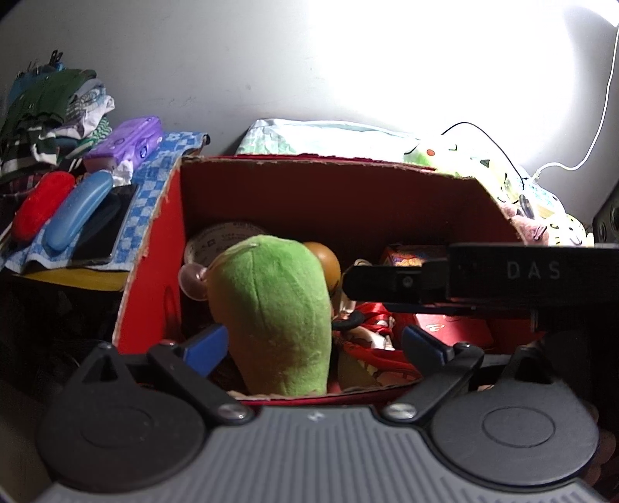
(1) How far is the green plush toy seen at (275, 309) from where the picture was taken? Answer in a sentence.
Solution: The z-distance from the camera to the green plush toy seen at (275, 309) is 15.2 cm.
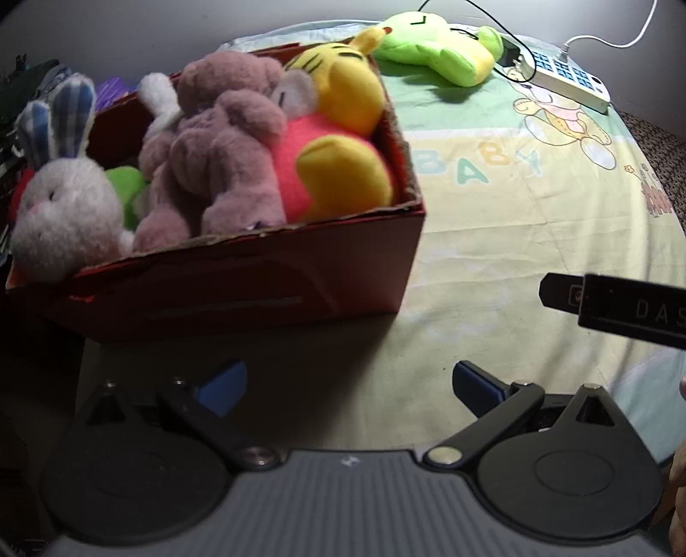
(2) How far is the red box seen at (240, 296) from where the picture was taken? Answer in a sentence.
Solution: The z-distance from the camera to the red box seen at (240, 296) is 17.9 cm.
